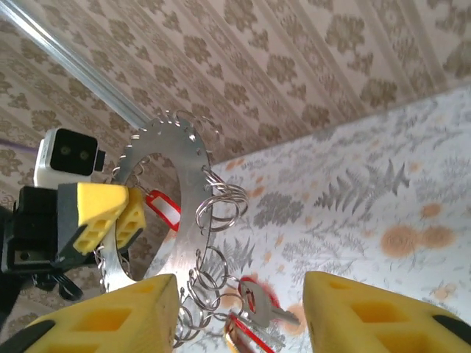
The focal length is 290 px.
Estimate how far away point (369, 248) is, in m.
0.386
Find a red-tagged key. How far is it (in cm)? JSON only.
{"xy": [160, 204], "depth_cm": 24.9}
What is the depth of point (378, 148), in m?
0.491
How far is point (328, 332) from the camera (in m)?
0.066
